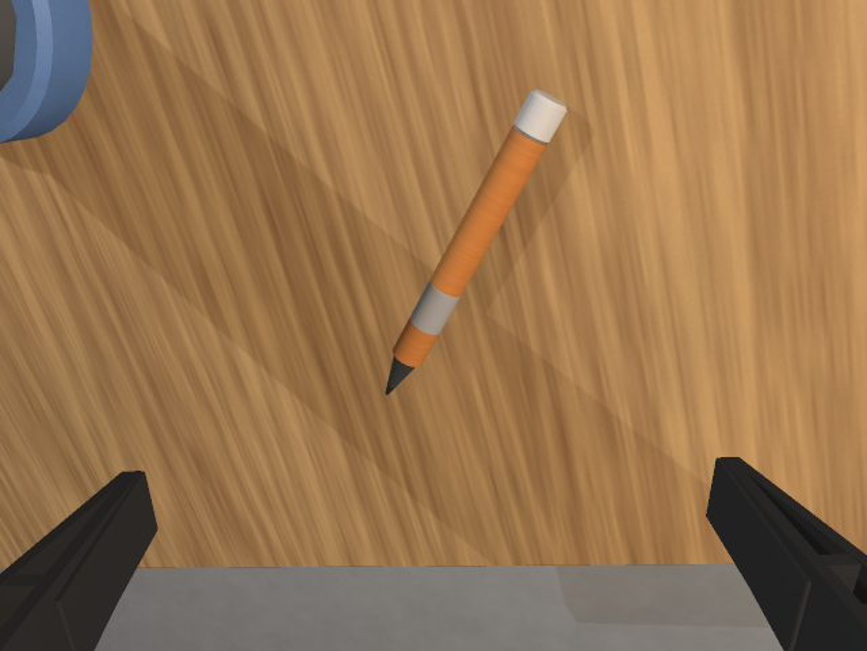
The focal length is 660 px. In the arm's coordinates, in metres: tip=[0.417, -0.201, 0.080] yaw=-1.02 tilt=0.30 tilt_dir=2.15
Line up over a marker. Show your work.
Marker: pixel (477, 231)
Where the gripper would land: (534, 269)
Offset right in the picture ~ -0.017 m
Offset up in the picture ~ 0.015 m
Picture right, in the arm's axes = (cos(yaw), sin(yaw)) = (cos(-1.02), sin(-1.02)) = (0.523, -0.852)
Picture up, in the arm's axes = (-sin(yaw), cos(yaw)) = (0.852, 0.523)
Move = offset right * picture right + offset up * picture up = -0.017 * (0.523, -0.852) + 0.015 * (0.852, 0.523) = (0.004, 0.022) m
Target = tip + move = (0.417, -0.201) + (0.004, 0.022) = (0.421, -0.179) m
Length of the move = sqrt(0.004**2 + 0.022**2) = 0.022 m
Lined up already (within 0.02 m)? 0.022 >= 0.02, so no
